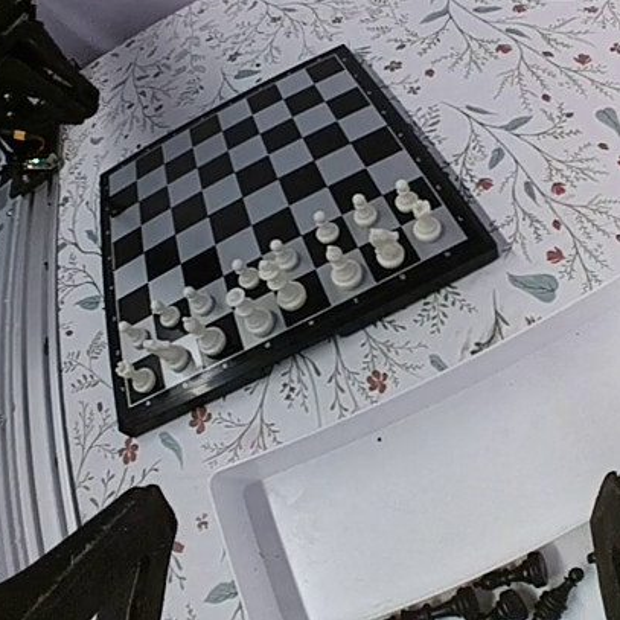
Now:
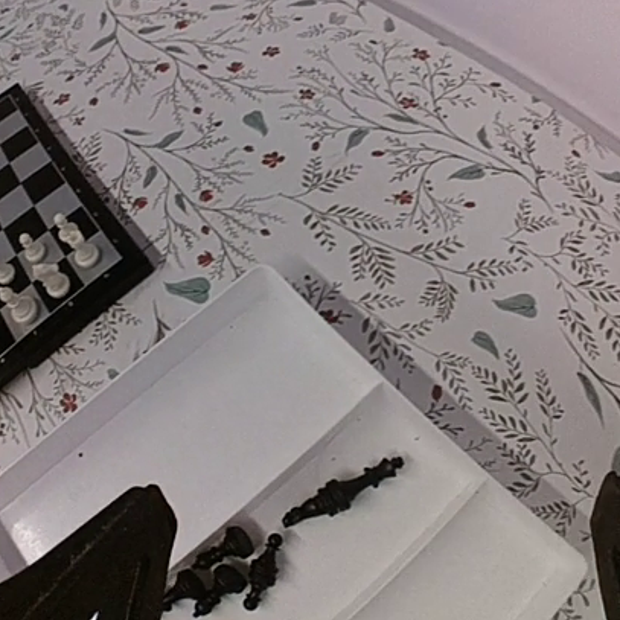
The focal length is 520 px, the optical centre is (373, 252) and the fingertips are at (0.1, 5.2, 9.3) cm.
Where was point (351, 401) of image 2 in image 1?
out of view
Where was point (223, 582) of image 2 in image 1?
[507, 608]
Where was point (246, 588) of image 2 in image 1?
[527, 618]
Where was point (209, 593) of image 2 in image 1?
[483, 616]
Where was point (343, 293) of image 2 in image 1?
out of view
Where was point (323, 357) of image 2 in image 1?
out of view
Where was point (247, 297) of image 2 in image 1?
[605, 306]
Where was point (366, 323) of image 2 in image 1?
out of view
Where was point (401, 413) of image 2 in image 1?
out of view
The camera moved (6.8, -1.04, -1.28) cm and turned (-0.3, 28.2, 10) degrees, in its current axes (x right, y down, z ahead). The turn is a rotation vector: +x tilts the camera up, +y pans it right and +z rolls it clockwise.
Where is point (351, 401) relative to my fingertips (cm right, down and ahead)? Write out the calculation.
Match in image 1: out of view, so can't triangulate
Depth by eye ≈ 30.6 cm
Right of the camera ≈ -1.3 cm
Down from the camera ≈ 9.0 cm
Offset = (right, down, depth) - fingertips = (-1.3, 9.0, 30.6) - (0.1, 5.2, 9.3) = (-1.4, 3.8, 21.3) cm
Between the fingers? no
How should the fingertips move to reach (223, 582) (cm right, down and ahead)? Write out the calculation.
Match in image 1: (507, 608)
Lens distortion: too large to triangulate
Depth by eye ≈ 23.2 cm
Right of the camera ≈ -8.0 cm
Down from the camera ≈ 17.7 cm
Offset = (right, down, depth) - fingertips = (-8.0, 17.7, 23.2) - (0.1, 5.2, 9.3) = (-8.1, 12.5, 13.9) cm
Between the fingers? no
